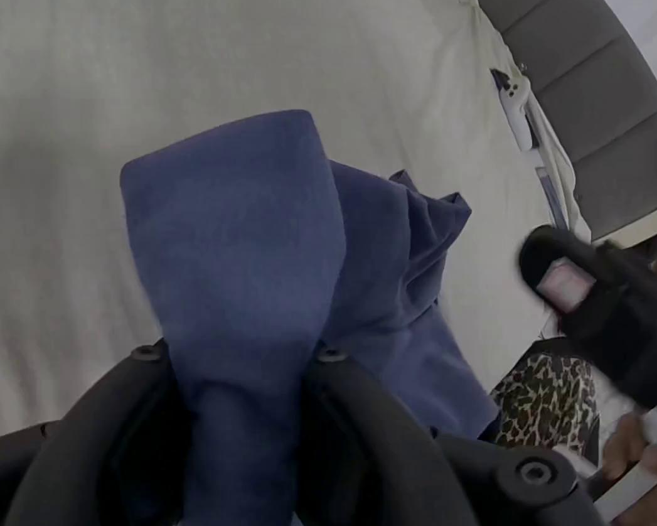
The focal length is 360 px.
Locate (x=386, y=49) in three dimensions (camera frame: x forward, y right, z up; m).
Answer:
(0.335, 0.074, 0.222)

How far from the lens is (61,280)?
0.385 feet

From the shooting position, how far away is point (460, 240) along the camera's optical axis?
32.5 cm

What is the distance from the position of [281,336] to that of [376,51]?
32.8cm

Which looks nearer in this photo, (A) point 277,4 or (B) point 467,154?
(A) point 277,4

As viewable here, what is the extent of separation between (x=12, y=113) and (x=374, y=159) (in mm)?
241

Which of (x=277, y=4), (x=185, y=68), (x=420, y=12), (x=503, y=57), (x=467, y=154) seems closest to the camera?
(x=185, y=68)

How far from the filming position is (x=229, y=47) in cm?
19.8

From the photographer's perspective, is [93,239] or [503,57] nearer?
[93,239]

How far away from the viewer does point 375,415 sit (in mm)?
77

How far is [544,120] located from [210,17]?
690mm

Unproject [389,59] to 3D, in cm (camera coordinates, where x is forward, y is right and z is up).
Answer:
(33.2, 7.4, 20.7)

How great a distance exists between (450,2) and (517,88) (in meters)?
0.232

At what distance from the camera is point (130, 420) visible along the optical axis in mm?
67

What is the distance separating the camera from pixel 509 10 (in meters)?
0.609

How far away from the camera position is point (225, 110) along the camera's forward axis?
18.7 centimetres

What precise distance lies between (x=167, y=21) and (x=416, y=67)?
0.295 m

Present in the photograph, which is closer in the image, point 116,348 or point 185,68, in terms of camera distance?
point 116,348

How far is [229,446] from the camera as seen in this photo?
91 millimetres

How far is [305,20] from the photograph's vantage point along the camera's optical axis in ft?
0.850

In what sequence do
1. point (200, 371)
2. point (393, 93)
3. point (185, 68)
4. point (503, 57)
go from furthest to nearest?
1. point (503, 57)
2. point (393, 93)
3. point (185, 68)
4. point (200, 371)

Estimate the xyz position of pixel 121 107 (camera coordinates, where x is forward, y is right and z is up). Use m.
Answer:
(0.144, -0.102, 0.076)

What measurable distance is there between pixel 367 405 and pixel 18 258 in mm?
136
